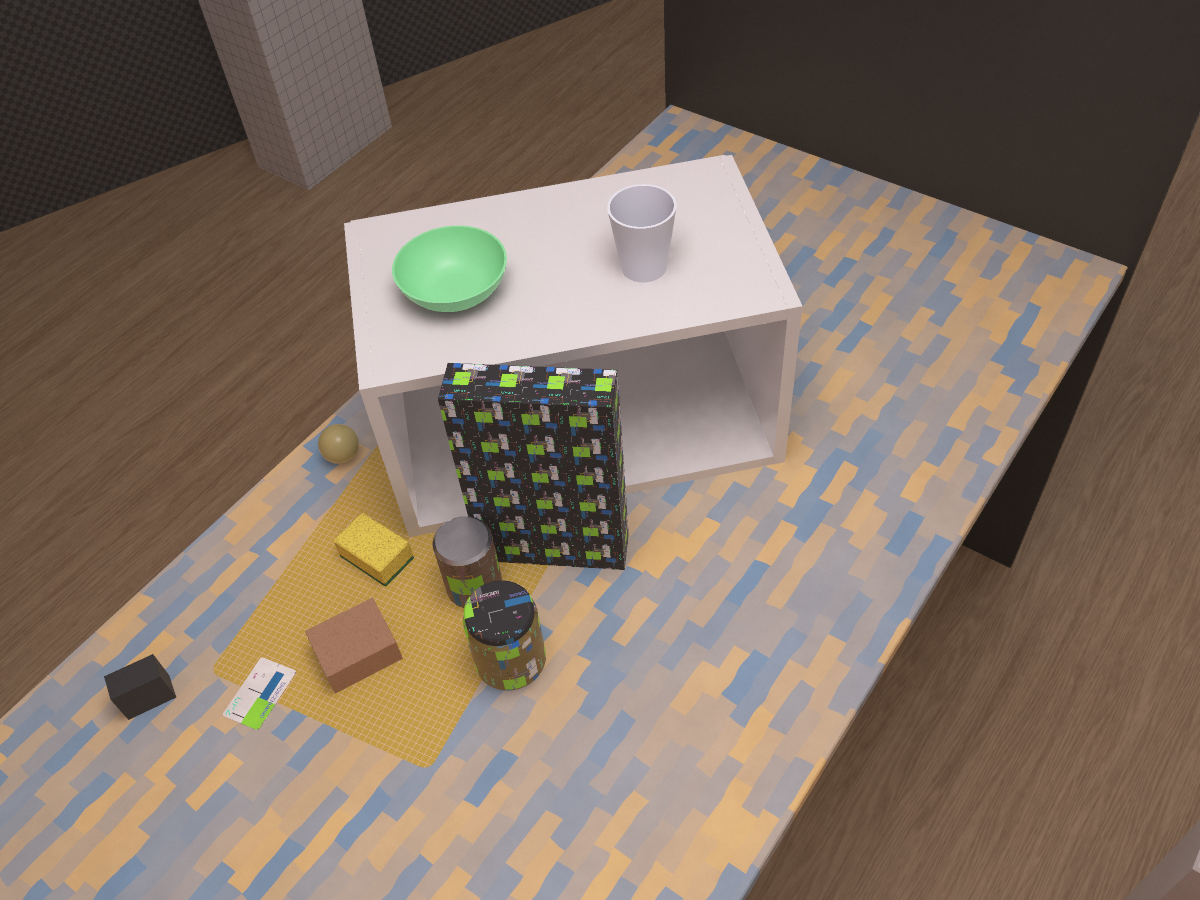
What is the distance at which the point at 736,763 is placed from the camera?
1.29m

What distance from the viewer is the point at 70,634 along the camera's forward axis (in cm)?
247.1

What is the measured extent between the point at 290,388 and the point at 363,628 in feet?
5.41

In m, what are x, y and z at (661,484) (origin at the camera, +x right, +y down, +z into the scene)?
(0.085, 0.048, 1.544)

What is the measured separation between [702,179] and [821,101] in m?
0.53

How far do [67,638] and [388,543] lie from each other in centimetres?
137.5

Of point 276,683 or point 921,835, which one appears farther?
point 921,835

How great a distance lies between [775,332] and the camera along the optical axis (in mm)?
1407

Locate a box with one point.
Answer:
(540, 460)

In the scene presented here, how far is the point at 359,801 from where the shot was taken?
128.8 cm

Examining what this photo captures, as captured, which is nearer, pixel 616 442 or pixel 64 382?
pixel 616 442

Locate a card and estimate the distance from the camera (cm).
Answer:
(259,693), 138.2 cm

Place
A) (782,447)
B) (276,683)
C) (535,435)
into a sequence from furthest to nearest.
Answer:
1. (782,447)
2. (276,683)
3. (535,435)

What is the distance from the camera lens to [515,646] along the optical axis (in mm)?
1286

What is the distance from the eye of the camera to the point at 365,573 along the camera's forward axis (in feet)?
4.87

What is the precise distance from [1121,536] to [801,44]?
4.405 ft

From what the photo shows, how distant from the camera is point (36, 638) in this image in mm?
2470

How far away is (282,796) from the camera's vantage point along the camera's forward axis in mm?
1297

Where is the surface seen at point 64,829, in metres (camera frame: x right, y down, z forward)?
(-0.618, 0.438, 1.288)
